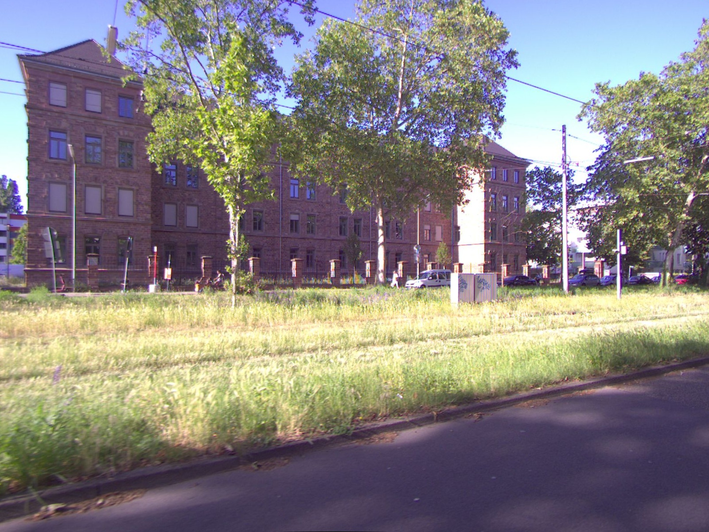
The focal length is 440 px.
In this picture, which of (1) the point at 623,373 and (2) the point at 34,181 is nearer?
(1) the point at 623,373

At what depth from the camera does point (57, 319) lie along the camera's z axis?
9.96 m

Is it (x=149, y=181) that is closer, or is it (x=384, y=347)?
(x=384, y=347)

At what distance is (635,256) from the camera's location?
73505mm

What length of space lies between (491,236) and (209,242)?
1416 inches

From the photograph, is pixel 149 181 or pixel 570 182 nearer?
pixel 570 182

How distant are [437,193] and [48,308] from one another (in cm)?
2341

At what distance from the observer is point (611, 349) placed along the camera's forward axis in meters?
6.75

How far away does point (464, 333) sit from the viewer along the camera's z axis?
388 inches

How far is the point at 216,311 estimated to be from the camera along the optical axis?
1243 cm

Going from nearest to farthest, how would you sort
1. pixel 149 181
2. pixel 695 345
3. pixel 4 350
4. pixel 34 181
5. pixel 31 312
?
1. pixel 4 350
2. pixel 695 345
3. pixel 31 312
4. pixel 34 181
5. pixel 149 181

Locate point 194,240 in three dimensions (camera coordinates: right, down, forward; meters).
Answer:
(-15.99, -2.43, 42.98)

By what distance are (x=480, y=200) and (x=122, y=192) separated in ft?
138

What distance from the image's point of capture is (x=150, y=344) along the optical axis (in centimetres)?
700

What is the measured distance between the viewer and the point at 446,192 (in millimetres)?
28394

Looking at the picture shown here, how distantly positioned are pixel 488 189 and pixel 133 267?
43.6 m

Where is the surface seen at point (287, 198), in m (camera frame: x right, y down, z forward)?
(-7.51, -7.20, 48.45)

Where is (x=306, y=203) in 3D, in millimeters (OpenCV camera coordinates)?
(-5545, -6803, 49694)

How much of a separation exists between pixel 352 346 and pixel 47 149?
34705 millimetres

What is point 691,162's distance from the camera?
42.3 metres

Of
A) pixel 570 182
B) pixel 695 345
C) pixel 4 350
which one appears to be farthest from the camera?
pixel 570 182

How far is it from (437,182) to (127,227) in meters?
24.6

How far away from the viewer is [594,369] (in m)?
6.24
